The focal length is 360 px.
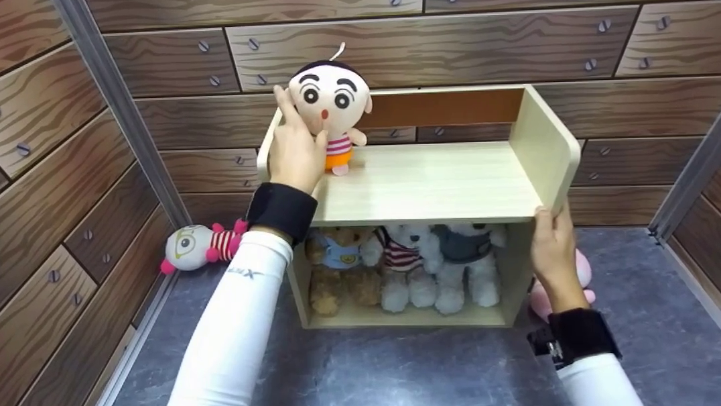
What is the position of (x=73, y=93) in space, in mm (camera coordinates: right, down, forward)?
(-511, -194, 641)

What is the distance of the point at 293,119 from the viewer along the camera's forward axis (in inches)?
18.27

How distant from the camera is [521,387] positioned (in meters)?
0.620

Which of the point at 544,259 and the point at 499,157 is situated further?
the point at 499,157

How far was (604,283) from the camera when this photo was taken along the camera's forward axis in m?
0.768

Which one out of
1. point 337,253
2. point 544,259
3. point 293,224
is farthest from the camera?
point 337,253

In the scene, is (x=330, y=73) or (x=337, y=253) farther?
(x=337, y=253)

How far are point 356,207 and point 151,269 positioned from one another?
0.595m

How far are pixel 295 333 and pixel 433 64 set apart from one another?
22.66 inches

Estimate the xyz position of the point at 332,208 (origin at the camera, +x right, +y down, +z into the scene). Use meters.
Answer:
(-0.042, 0.009, 0.545)

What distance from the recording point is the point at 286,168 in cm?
42.9

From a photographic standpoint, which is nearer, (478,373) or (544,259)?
(544,259)

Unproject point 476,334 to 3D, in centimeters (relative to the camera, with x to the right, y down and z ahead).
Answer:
(22.1, 25.2, 69.8)

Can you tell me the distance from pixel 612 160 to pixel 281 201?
75.6 cm

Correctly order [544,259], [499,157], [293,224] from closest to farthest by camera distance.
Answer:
[293,224] → [544,259] → [499,157]

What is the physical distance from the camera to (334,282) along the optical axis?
73.4 centimetres

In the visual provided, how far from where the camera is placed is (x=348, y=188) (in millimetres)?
581

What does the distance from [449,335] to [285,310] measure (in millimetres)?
338

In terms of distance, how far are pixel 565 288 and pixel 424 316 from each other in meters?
0.308

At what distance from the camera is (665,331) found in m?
0.685

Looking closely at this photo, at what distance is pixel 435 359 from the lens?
665 millimetres

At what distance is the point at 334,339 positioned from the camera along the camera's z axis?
702 millimetres

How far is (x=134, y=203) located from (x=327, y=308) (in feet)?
1.608
